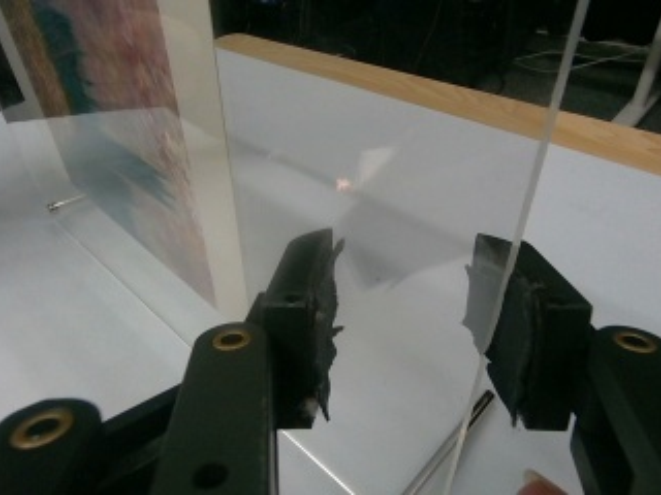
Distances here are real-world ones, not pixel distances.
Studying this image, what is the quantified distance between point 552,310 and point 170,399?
62 millimetres

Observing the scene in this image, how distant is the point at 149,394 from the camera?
0.226 metres

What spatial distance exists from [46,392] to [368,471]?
0.552 feet

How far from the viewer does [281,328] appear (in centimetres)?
7.6

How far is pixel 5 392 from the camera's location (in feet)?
0.785

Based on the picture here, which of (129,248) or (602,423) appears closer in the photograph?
(602,423)

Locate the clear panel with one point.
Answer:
(544, 133)

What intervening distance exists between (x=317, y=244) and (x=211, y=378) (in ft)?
0.135

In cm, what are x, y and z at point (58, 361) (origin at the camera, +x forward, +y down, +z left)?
(24.9, 6.1, 14.5)

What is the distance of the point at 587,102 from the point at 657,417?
1822mm

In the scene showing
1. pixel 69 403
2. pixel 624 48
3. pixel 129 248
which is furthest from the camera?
pixel 624 48

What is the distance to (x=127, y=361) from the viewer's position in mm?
242

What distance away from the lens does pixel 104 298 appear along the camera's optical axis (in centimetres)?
27.9

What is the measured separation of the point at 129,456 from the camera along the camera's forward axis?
0.215 ft

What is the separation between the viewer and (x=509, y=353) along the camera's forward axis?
0.269ft

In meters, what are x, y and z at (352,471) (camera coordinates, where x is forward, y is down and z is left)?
(0.187, 0.094, -0.009)

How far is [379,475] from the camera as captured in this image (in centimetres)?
18.1

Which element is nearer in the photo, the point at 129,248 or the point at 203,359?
the point at 203,359
